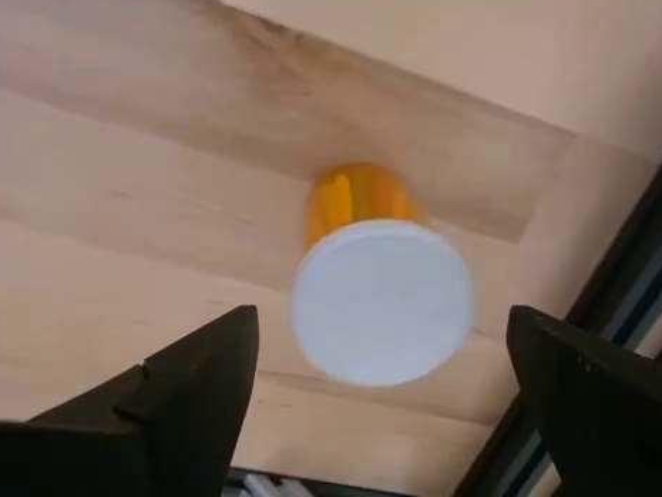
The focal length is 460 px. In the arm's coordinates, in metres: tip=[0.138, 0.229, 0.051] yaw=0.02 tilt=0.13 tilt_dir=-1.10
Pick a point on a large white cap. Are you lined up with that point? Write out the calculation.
Large white cap: pixel (382, 292)
Where the gripper would land: (390, 318)
Error right in the picture: about -0.003 m
Error up in the picture: about 0.007 m
Picture right, in the arm's axes = (cos(yaw), sin(yaw)) = (cos(0.02), sin(0.02)) = (1.000, 0.020)
Picture up, in the arm's axes = (-sin(yaw), cos(yaw)) = (-0.020, 1.000)
Move = error right * picture right + error up * picture up = -0.003 * (1.000, 0.020) + 0.007 * (-0.020, 1.000) = (-0.003, 0.007) m
Goal = tip + move = (0.138, 0.229) + (-0.003, 0.007) = (0.135, 0.236) m
Distance to move = sqrt((-0.003)^2 + 0.007^2) = 0.008 m
Lined up (within 0.02 m)? 0.008 < 0.02, so yes
